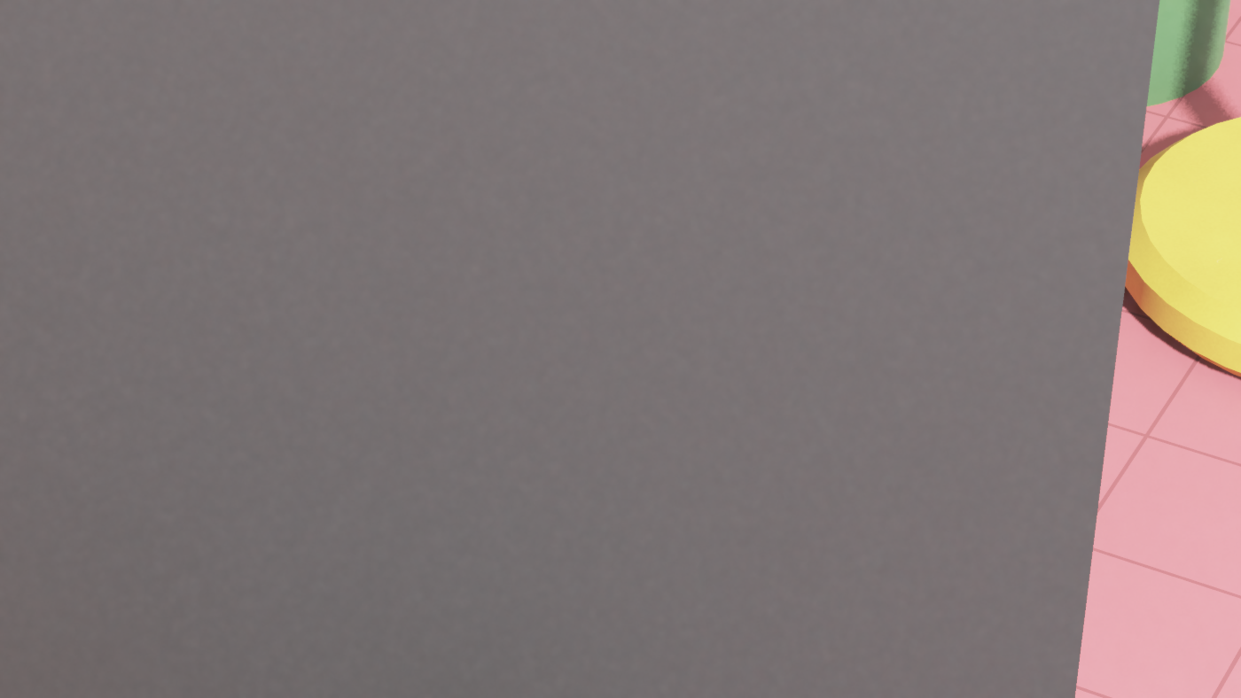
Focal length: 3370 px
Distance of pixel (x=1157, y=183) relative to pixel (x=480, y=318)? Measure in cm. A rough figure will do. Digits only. 36
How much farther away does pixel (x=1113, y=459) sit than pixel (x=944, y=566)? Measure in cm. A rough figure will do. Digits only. 23
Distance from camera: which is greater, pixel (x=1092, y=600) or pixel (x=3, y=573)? pixel (x=1092, y=600)
